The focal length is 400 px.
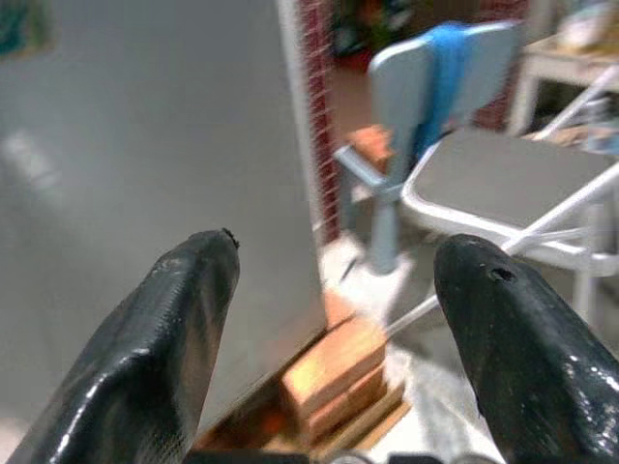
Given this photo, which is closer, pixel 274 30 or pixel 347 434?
pixel 274 30

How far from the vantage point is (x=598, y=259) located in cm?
62.6

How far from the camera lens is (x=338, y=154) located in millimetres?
1180

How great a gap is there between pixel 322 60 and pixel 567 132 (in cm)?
61.5

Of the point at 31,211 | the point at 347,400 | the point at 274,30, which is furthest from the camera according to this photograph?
the point at 347,400

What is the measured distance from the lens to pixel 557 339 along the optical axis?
6.0 cm

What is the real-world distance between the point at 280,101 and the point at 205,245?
17.58 inches

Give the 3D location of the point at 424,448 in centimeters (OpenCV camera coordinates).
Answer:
(23.2, 43.6, 80.6)

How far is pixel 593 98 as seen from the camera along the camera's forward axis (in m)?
0.835

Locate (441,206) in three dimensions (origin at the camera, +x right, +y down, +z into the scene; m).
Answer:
(0.249, -0.054, 0.753)

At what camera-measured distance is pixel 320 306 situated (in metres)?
0.766

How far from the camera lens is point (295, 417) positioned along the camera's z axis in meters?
0.814

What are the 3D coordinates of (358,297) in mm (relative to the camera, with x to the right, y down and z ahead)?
(133, 176, 1113)

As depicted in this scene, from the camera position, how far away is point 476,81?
2.993 feet

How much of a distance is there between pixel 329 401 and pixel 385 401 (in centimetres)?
14.8

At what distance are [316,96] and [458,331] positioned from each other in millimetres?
980

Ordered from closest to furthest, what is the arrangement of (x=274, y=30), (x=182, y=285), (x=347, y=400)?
(x=182, y=285) → (x=274, y=30) → (x=347, y=400)

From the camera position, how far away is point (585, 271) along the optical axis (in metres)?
0.630

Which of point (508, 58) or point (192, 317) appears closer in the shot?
point (192, 317)

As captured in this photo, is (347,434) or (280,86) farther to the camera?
(347,434)

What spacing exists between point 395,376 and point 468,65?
722mm

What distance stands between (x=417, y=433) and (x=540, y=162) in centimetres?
62.8

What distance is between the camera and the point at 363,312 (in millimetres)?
1069
